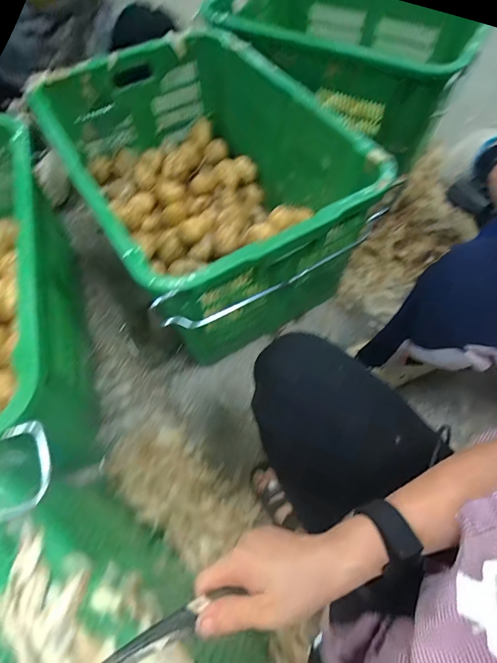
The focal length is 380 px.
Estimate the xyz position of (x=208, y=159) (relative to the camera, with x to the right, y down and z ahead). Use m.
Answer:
(-0.099, -0.422, 0.933)

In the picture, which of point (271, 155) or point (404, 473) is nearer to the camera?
point (404, 473)

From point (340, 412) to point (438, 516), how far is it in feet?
0.464

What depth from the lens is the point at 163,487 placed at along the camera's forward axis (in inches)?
27.81

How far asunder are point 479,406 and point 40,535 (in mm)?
810

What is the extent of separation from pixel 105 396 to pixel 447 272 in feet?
2.265

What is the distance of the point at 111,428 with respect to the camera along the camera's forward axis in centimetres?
79.3

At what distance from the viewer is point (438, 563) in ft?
1.117

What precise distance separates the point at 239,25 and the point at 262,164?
0.949 ft

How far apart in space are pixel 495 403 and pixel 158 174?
0.902 metres

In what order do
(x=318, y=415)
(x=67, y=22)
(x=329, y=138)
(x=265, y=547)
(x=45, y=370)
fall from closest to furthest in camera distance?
(x=265, y=547)
(x=318, y=415)
(x=45, y=370)
(x=329, y=138)
(x=67, y=22)

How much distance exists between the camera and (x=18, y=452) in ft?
1.769

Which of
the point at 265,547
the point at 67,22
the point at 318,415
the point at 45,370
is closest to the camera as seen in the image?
the point at 265,547

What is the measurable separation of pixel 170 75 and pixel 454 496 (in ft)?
3.059

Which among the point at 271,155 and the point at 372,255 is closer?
the point at 271,155

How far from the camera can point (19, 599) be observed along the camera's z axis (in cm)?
35.0

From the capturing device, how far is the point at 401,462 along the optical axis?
1.472 feet

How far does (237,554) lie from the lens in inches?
12.10

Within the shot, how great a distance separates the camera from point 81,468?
2.363 ft

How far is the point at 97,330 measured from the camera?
3.062 ft

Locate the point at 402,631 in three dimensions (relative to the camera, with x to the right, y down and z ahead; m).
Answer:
(0.132, 0.257, 0.326)

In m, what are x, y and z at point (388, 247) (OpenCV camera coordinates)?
(0.347, -0.207, 0.939)

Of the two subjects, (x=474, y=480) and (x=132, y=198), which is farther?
(x=132, y=198)
